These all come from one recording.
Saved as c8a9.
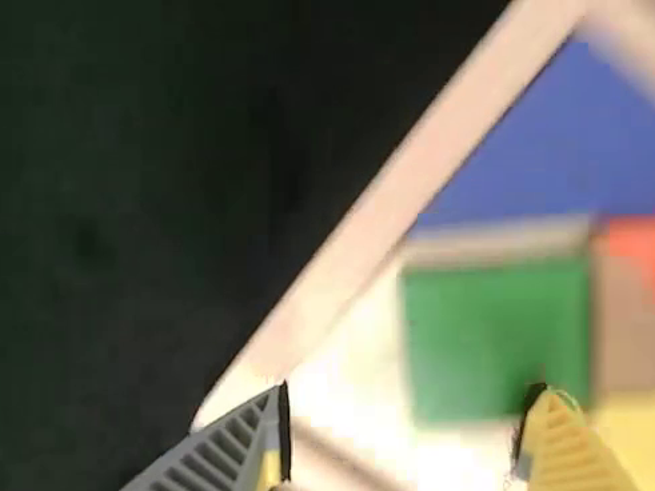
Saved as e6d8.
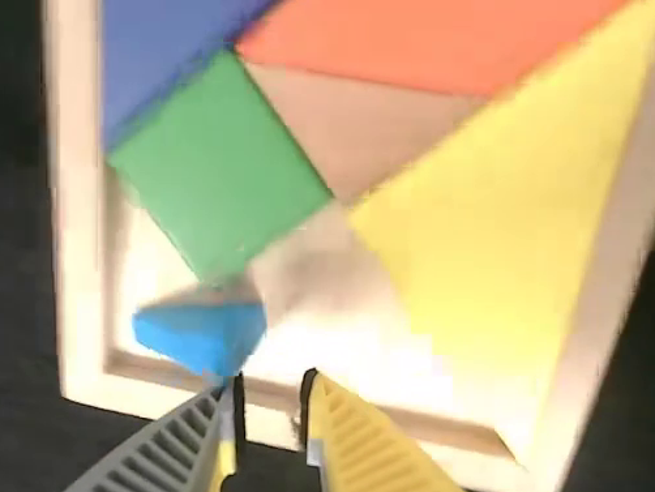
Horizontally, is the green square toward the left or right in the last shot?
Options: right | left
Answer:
left
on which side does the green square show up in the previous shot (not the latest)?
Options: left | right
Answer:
right
